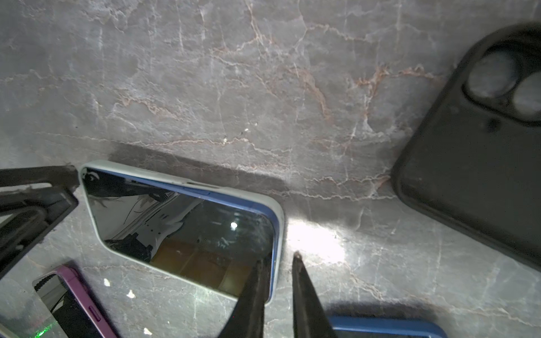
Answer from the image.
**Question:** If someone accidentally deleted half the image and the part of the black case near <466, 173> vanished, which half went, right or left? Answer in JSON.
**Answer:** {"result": "right"}

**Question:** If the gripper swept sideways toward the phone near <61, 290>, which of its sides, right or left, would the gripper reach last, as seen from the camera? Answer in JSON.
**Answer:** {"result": "left"}

